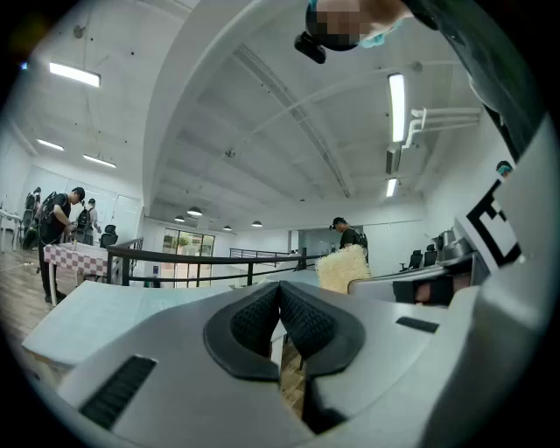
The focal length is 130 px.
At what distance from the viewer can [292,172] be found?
4.092 meters

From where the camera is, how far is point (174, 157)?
3.033m

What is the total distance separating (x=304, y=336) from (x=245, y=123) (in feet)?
10.444

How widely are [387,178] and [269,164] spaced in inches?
155.10

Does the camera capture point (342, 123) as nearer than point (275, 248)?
Yes

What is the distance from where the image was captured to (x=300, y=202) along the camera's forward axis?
6.276 metres

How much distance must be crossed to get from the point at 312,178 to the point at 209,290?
4380 mm

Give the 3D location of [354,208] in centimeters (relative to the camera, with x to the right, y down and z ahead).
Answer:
(318.2, -47.0, 503.6)

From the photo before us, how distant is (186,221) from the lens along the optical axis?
5.924 meters

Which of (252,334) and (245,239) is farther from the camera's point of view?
(245,239)

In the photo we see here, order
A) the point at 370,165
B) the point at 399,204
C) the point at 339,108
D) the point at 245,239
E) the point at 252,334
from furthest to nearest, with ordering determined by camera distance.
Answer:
the point at 245,239
the point at 399,204
the point at 370,165
the point at 339,108
the point at 252,334

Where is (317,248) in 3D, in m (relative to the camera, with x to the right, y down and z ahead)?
(1.967, 1.468, 6.442)

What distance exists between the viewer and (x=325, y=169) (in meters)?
3.719

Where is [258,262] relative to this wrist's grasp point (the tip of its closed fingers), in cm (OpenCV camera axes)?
(-29.1, 56.7, 172.8)

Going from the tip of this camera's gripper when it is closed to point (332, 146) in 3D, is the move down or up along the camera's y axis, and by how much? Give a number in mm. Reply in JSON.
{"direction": "up", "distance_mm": 1719}

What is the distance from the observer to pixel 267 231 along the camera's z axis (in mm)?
6927

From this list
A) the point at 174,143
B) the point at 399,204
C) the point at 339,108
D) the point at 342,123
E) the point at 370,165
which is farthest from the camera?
the point at 399,204

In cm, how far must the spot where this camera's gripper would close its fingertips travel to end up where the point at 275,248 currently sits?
671.0

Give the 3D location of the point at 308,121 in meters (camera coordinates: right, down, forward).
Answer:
(0.544, -1.782, 2.026)

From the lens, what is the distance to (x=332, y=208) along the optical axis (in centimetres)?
554.4

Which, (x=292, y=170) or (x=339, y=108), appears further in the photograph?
(x=292, y=170)

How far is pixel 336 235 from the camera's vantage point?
6053 millimetres

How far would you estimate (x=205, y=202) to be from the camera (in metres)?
5.627

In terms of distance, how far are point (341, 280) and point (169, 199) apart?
287.09 inches

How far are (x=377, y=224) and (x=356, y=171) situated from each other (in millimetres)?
2399

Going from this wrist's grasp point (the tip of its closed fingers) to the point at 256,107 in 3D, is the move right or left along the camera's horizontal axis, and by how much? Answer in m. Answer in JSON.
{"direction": "left", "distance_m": 0.403}

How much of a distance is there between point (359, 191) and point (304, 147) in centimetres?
335.2
